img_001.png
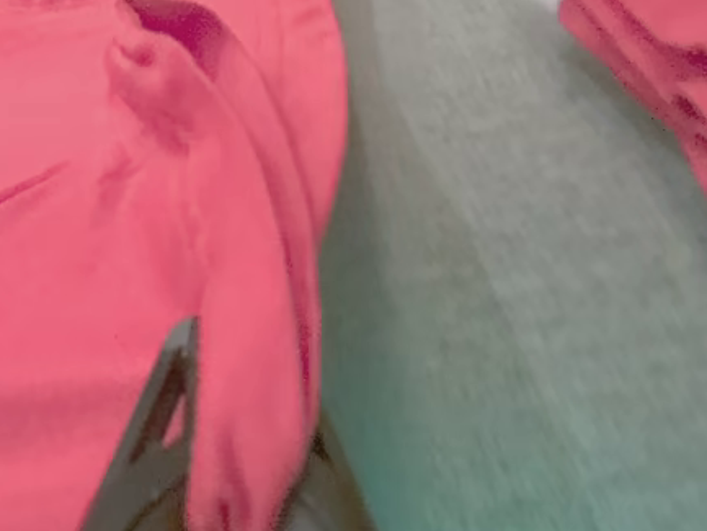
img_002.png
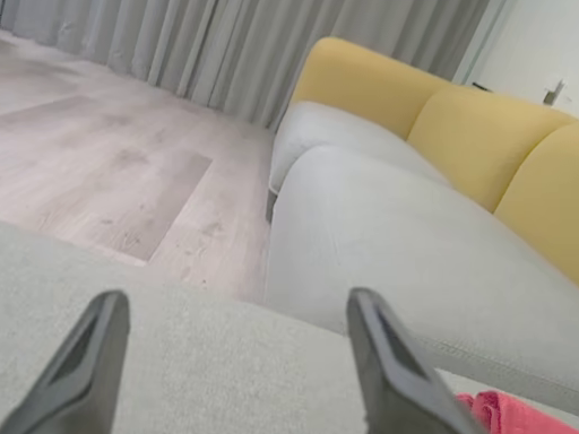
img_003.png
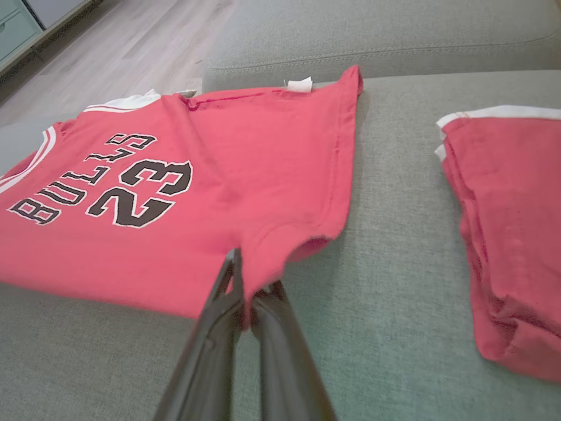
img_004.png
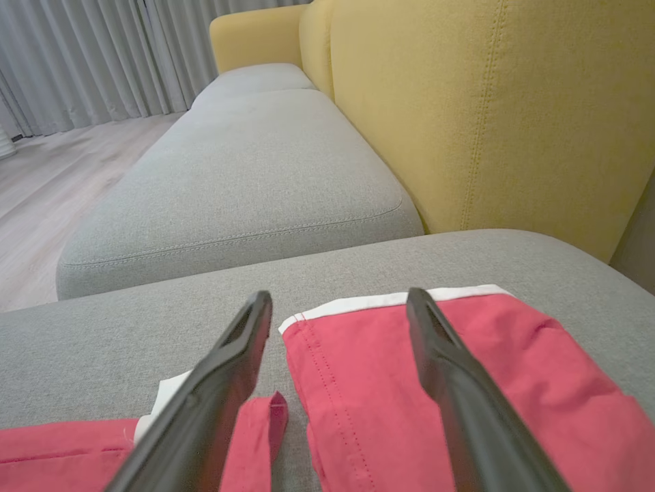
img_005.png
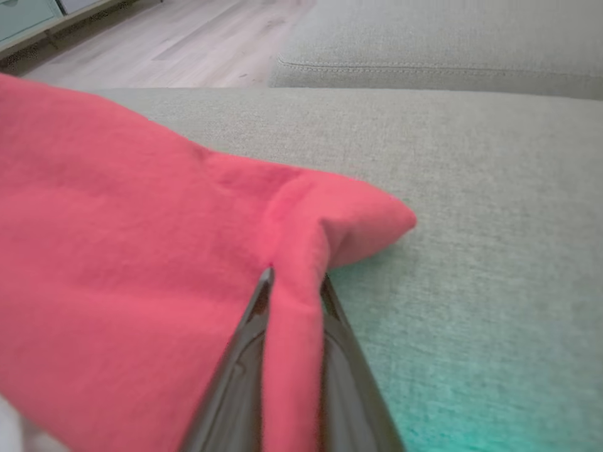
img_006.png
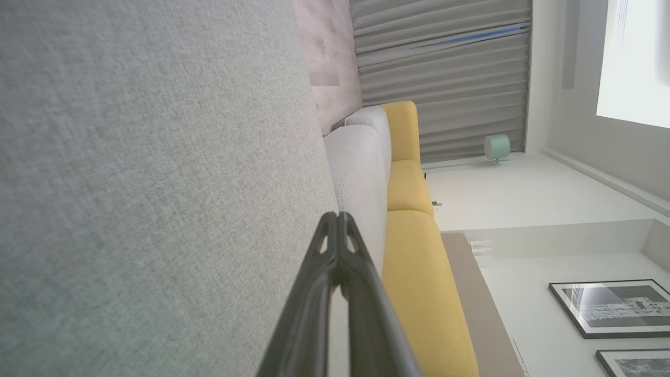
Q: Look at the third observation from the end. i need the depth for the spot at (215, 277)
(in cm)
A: ~33.8 cm.
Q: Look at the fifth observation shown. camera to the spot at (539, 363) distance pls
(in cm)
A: ~8.9 cm.
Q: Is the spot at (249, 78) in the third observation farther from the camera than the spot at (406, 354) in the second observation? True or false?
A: True.
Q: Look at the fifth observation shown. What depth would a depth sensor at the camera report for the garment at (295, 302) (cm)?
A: ~7.4 cm.
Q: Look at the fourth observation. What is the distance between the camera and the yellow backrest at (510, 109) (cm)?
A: ~38.7 cm.
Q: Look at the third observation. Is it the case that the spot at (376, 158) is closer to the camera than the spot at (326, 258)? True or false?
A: False.
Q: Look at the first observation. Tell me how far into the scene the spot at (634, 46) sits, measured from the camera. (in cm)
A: ~15.4 cm.
